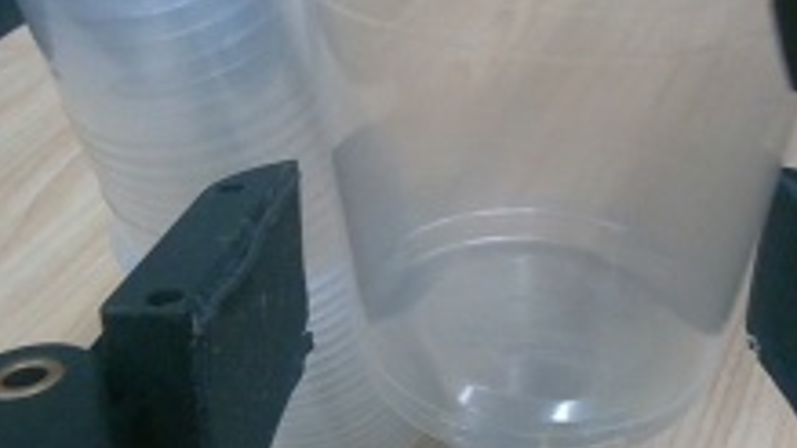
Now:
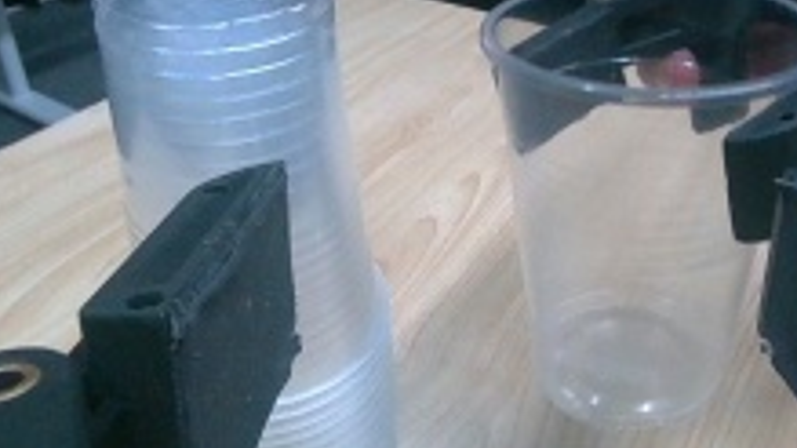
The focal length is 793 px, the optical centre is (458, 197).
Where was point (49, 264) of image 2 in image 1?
[67, 151]
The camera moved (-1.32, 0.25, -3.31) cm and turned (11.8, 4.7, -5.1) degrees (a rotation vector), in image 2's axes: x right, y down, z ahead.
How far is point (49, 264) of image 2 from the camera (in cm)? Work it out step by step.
Same point in image 1: (67, 151)
Lens distortion: small
With the camera's turn undone = (67, 151) rotated by (-11.8, -4.7, 5.1) degrees = (-21, 277)
Disparity in x = -21 - 49 = -70 px
Pixels from centre = -21 - 458 = -479 px
Depth = (focal length × move right - pixels from centre × move ahead) / disparity = (793 × (-1.32) - (-479) × (-3.31)) / (-70) = (-1046.76 - 1585.49) / (-70) = -2632.25 / (-70) = 37.6 cm
